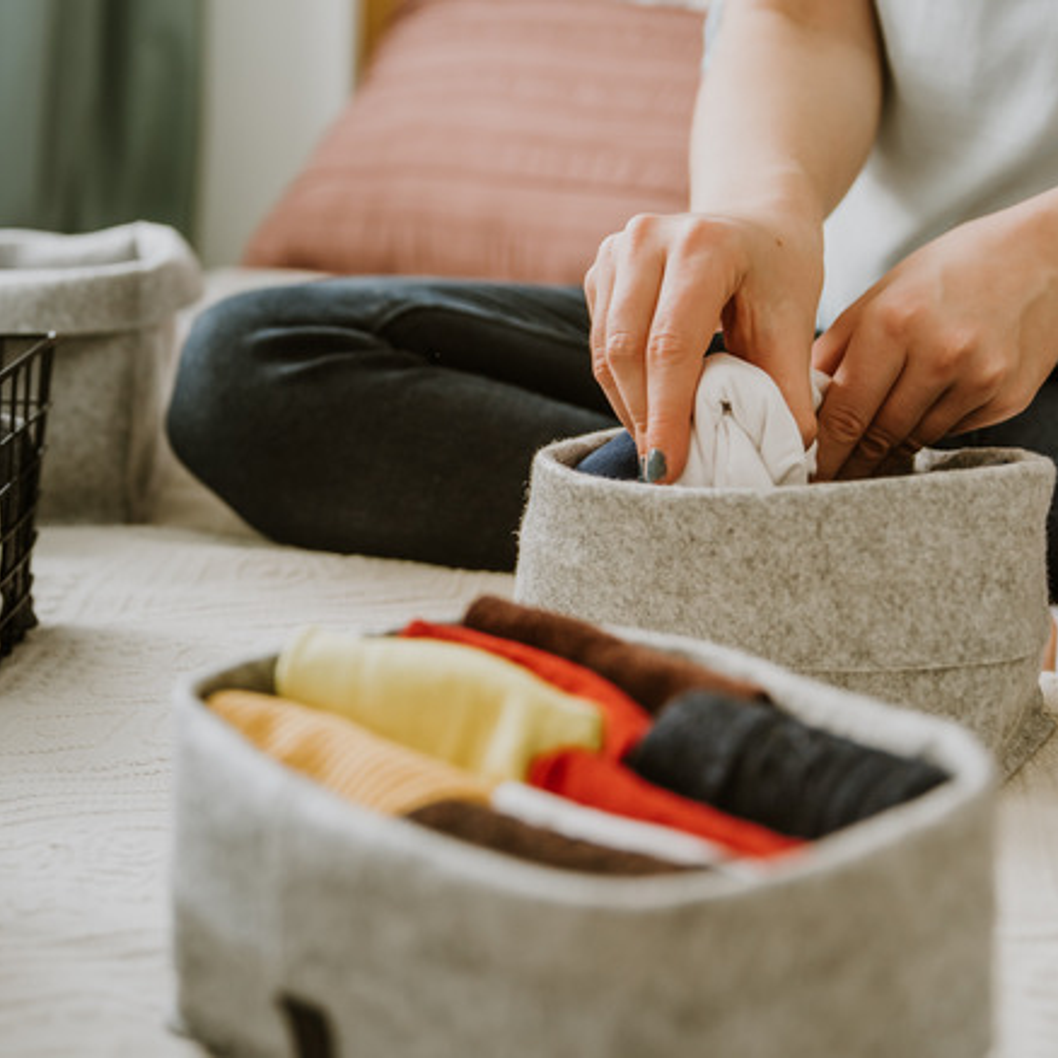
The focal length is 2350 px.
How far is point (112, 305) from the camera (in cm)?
133.9
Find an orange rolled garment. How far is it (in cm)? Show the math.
Location: (346, 754)
Edge pixels: (206, 701), (484, 803)
Apparent span = sqrt((484 - 206)^2 + (803 - 701)^2) = 296 px
Physical span ≈ 8.6 cm
Depth = focal length * physical span / apparent span = 2350 * 8.6 / 296 = 68.3 cm
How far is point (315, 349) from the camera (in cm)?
133.4
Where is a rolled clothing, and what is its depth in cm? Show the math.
Location: (774, 766)
Edge pixels: (638, 742), (940, 783)
Apparent span = sqrt((940 - 638)^2 + (783 - 742)^2) = 305 px
Physical span ≈ 8.6 cm
Depth = focal length * physical span / apparent span = 2350 * 8.6 / 305 = 66.3 cm
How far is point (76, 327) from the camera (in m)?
1.325
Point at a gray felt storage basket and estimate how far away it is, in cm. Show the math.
Location: (824, 576)
Edge pixels: (520, 532), (1047, 614)
Apparent span = sqrt((1047 - 520)^2 + (614 - 532)^2) = 533 px
Physical span ≈ 19.5 cm
Depth = focal length * physical span / apparent span = 2350 * 19.5 / 533 = 86.0 cm
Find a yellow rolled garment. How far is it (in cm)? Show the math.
Location: (438, 699)
Edge pixels: (278, 658), (600, 740)
Apparent span = sqrt((600 - 278)^2 + (740 - 658)^2) = 332 px
Physical span ≈ 10.1 cm
Depth = focal length * physical span / apparent span = 2350 * 10.1 / 332 = 71.5 cm
